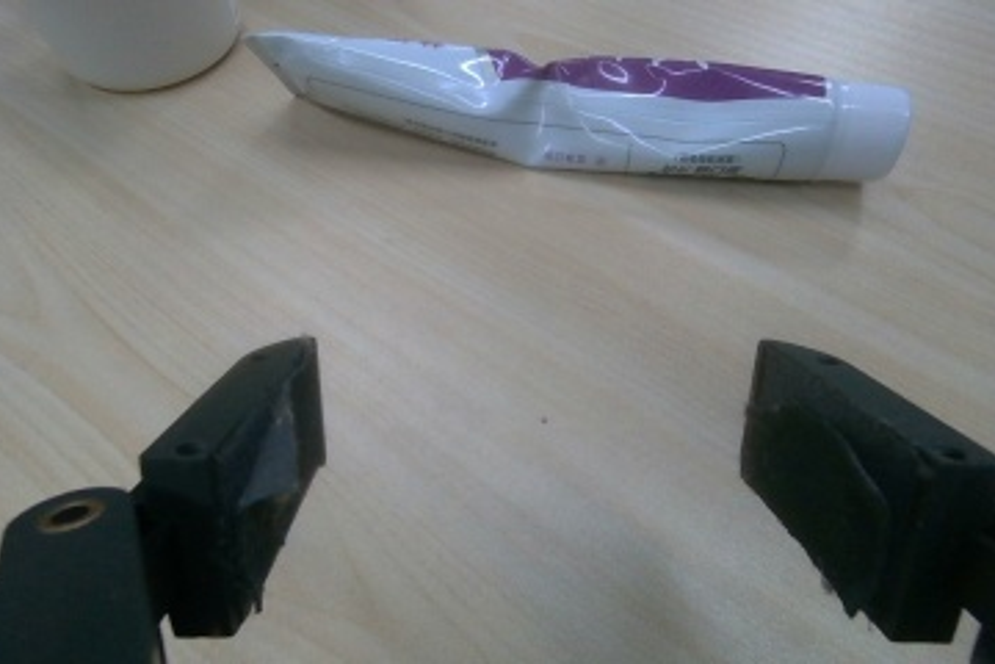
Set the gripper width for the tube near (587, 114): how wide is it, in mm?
33 mm
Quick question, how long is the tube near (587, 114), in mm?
192 mm
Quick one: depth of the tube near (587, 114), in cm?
18.5 cm
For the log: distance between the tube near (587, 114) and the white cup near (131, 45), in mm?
157 mm
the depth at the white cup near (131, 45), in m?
0.205 m
